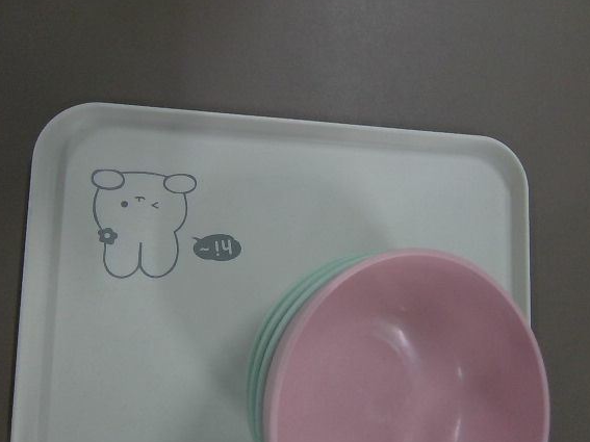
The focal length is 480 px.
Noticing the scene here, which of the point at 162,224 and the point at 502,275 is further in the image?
the point at 502,275

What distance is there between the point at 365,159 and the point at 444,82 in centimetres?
8.1

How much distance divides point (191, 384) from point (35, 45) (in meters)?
0.217

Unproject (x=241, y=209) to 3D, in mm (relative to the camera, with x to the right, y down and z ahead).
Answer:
(-32, -7, 295)

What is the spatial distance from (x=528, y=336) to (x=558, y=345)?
0.139 m

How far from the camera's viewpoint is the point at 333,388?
0.865 ft

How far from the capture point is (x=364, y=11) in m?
0.326

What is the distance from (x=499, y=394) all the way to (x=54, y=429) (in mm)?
234

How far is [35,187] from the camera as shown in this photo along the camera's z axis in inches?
10.53

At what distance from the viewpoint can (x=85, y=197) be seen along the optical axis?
277mm

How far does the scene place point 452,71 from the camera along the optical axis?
33.5cm

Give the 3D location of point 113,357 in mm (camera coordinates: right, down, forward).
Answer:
(-102, 77, 271)

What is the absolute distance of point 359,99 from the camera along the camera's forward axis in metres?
0.319

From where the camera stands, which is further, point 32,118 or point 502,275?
point 502,275

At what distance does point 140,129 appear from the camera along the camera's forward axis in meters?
0.286

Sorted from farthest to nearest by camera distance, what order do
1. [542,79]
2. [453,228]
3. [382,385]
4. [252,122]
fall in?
[542,79]
[453,228]
[252,122]
[382,385]

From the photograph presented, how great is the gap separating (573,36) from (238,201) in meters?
0.278

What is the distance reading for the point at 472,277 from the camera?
21.7cm

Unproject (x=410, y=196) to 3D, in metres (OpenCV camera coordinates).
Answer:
(0.076, -0.016, 0.318)

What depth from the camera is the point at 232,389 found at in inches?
11.13

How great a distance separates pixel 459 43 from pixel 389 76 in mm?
59

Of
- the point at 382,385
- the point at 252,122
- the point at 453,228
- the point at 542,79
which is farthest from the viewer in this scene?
the point at 542,79
